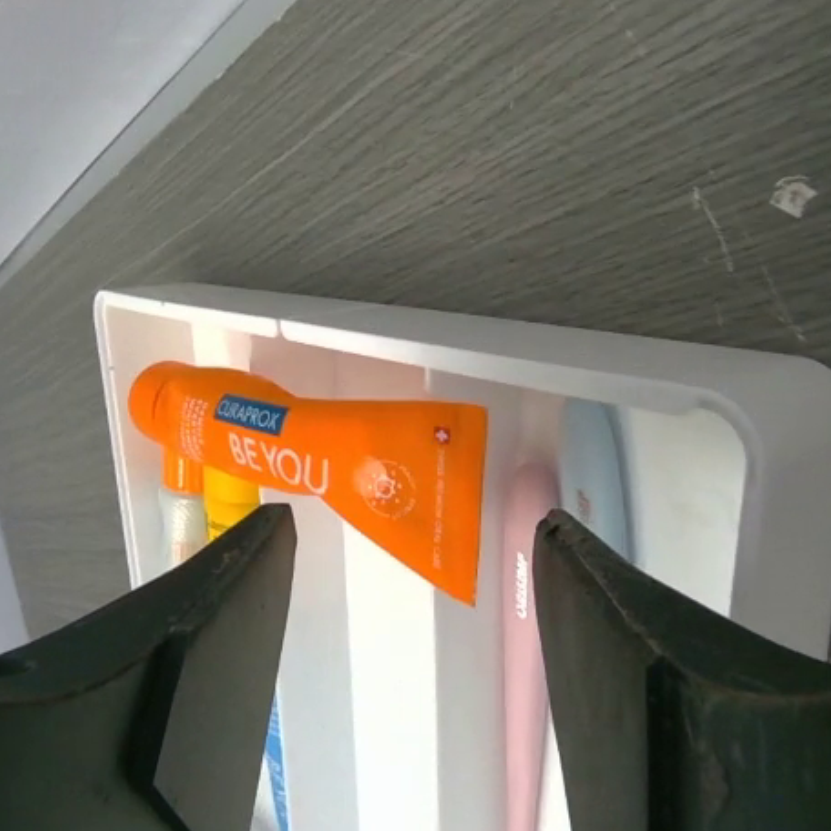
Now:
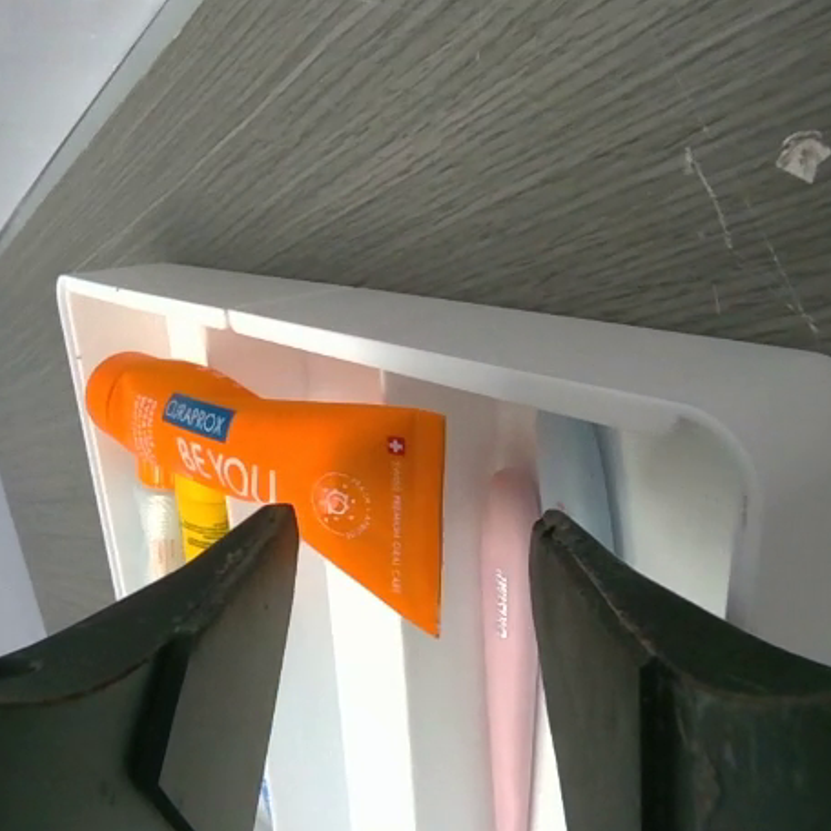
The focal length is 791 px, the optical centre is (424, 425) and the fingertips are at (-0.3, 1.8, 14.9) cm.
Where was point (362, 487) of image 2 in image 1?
[408, 472]
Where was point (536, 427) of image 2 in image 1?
[559, 422]
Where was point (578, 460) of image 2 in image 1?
[597, 448]
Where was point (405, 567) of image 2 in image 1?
[446, 544]
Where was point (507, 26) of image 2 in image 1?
[539, 81]
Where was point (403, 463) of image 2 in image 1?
[447, 451]
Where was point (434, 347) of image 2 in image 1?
[480, 348]
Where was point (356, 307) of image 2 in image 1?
[398, 318]
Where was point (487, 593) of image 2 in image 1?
[507, 576]
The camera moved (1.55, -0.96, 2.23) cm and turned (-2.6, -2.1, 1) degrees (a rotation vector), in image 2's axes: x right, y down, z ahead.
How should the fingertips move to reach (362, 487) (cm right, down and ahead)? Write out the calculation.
Match in image 1: (408, 472)
Lens distortion: small
With the camera's turn undone = (408, 472) rotated by (2.6, 2.1, -1) degrees = (438, 436)
Disparity in x = 438 - 362 = 76 px
Pixels from centre = 438 - 424 = 14 px
Depth = (focal length * move right - pixels from centre * move ahead) / disparity = (791 * 1.55 - 14 * 2.23) / 76 = (1226.05 - 31.22) / 76 = 1194.83 / 76 = 15.7 cm
Right of the camera = (x - centre x) * depth / focal length = (362 - 424) * 15.7 / 791 = -1.2 cm
Down from the camera = (y - centre y) * depth / focal length = (487 - 425) * 15.7 / 791 = 1.2 cm
From the fingertips = (right, down, depth) - fingertips = (-1.2, 1.2, 15.7) - (-0.3, 1.8, 14.9) = (-0.9, -0.6, 0.8) cm
Between the fingers? maybe
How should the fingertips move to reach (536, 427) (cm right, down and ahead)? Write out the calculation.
Match in image 1: (559, 422)
Lens distortion: small
With the camera's turn undone = (559, 422) rotated by (2.6, 2.1, -1) degrees = (589, 383)
Disparity in x = 589 - 536 = 53 px
Pixels from centre = 589 - 424 = 165 px
Depth = (focal length * move right - pixels from centre * move ahead) / disparity = (791 * 1.55 - 165 * 2.23) / 53 = (1226.05 - 367.95) / 53 = 858.1 / 53 = 16.2 cm
Right of the camera = (x - centre x) * depth / focal length = (536 - 424) * 16.2 / 791 = 2.3 cm
Down from the camera = (y - centre y) * depth / focal length = (427 - 425) * 16.2 / 791 = 0.0 cm
From the fingertips = (right, down, depth) - fingertips = (2.3, 0.0, 16.2) - (-0.3, 1.8, 14.9) = (2.6, -1.8, 1.3) cm
Between the fingers? no
